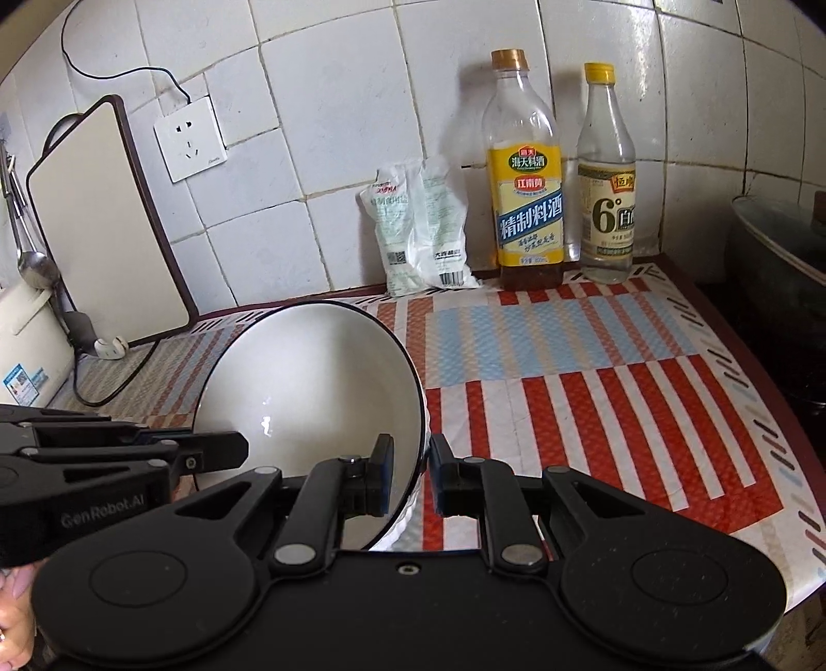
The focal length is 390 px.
[request] Nudging the cutting board at pixel (107, 269) so it sits nearer the image's vertical centre line means moving it which way, left or right?
[reply] right
[request] Would rotating the camera to the left push the cutting board at pixel (107, 269) further from the centre of view?
[reply] no
